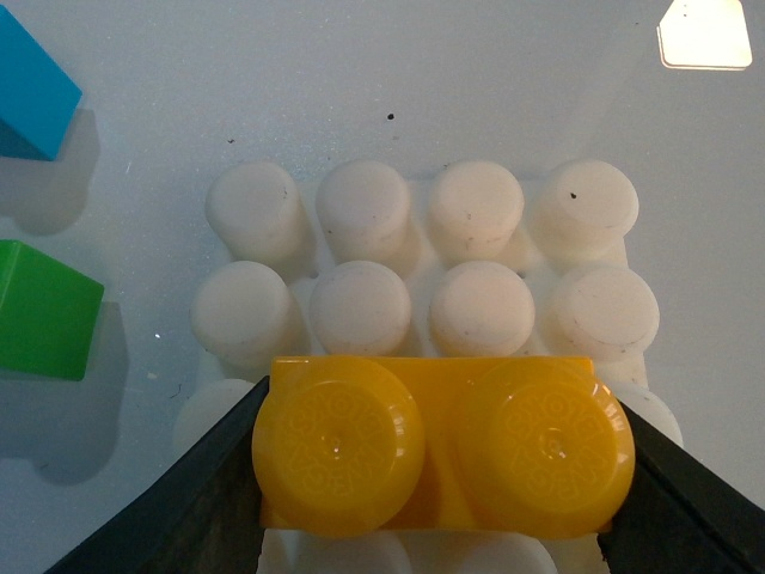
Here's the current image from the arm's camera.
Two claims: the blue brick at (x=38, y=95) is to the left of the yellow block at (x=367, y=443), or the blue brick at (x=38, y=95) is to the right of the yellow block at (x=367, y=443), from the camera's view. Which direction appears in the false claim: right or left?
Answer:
Right
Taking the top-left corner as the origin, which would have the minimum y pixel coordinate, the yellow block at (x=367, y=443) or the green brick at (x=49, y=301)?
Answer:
The green brick
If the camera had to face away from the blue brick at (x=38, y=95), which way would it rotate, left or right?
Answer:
Right
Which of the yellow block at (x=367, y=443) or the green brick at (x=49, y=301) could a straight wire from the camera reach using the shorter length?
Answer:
The yellow block
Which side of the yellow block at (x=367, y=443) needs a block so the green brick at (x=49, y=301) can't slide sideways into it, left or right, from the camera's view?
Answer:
Left
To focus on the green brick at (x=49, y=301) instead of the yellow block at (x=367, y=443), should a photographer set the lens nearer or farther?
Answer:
Farther
